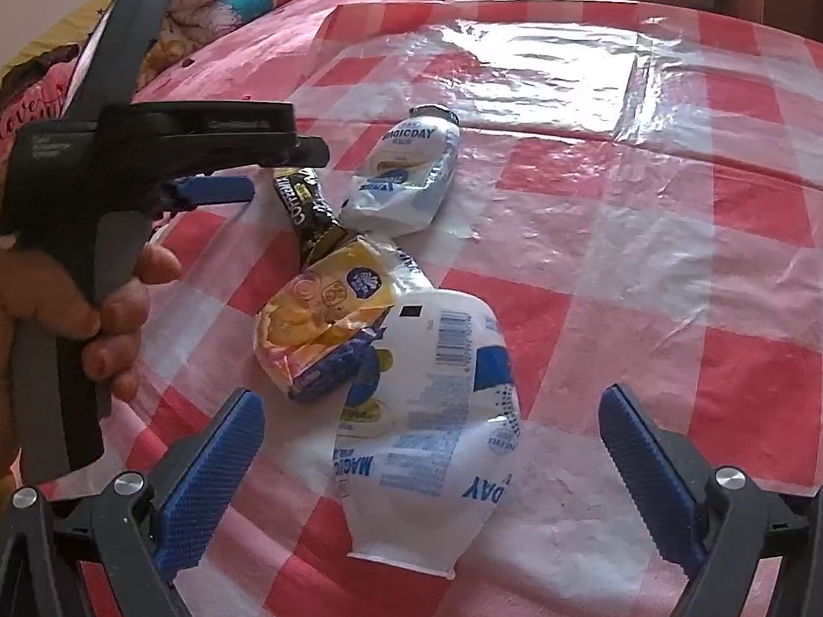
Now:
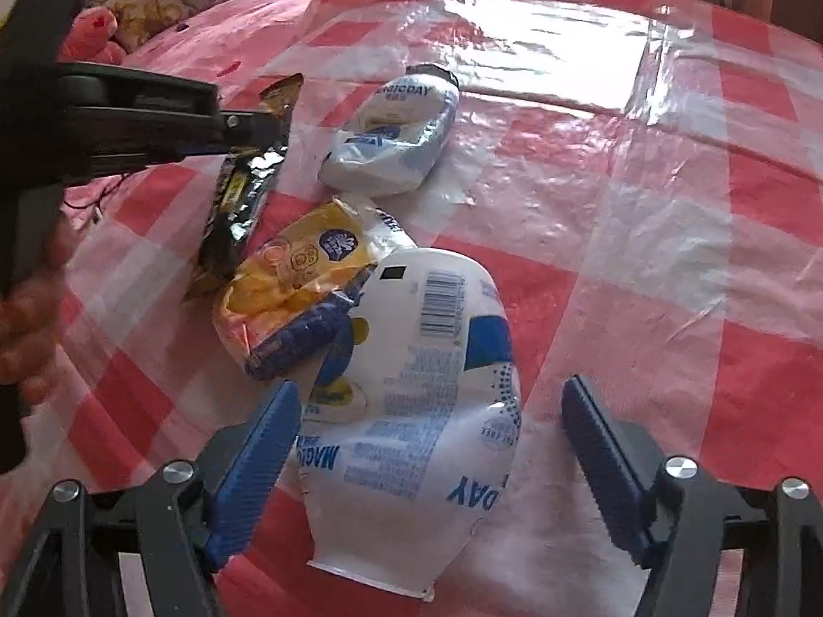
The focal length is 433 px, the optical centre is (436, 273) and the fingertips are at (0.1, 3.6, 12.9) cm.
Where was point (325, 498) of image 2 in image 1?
[362, 500]
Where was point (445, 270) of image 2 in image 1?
[454, 308]
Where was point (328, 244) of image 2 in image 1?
[355, 282]
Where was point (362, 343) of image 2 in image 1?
[387, 370]
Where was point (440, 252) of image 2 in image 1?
[450, 292]
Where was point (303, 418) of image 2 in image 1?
[336, 434]
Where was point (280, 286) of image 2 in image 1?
[314, 320]
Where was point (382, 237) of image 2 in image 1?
[402, 278]
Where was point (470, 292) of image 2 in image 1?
[476, 327]
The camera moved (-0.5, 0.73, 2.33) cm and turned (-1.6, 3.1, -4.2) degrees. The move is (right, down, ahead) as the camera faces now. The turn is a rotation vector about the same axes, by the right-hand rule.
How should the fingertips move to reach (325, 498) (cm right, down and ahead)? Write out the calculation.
Match in image 1: (362, 500)
Lens distortion: large, but it mostly cancels out here
Without the rotation = (362, 500) rotated by (1.6, -3.1, 4.2) degrees = (323, 481)
Shift in y = 481 - 498 = -17 px
Pixels from centre = 481 - 273 = 208 px
Depth = (focal length * move down - pixels from centre * move ahead) / shift = (433 * 0.73 - 208 * 2.33) / (-17) = (316.09 - 484.64) / (-17) = -168.55 / (-17) = 9.9 cm
Right of the camera ≈ -2.9 cm
Down from the camera ≈ 5.9 cm
Offset = (right, down, depth) - fingertips = (-2.9, 5.9, 9.9) - (0.1, 3.6, 12.9) = (-3.0, 2.3, -3.0) cm
Between the fingers? maybe
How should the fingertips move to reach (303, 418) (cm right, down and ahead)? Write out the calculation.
Match in image 1: (336, 434)
Lens distortion: small
Without the rotation = (336, 434) rotated by (1.6, -3.1, 4.2) degrees = (301, 414)
Shift in y = 414 - 418 = -4 px, too small to triangulate
Depth by eye ≈ 11.3 cm
Right of the camera ≈ -3.8 cm
Down from the camera ≈ 4.1 cm
Offset = (right, down, depth) - fingertips = (-3.8, 4.1, 11.3) - (0.1, 3.6, 12.9) = (-3.9, 0.5, -1.6) cm
Between the fingers? maybe
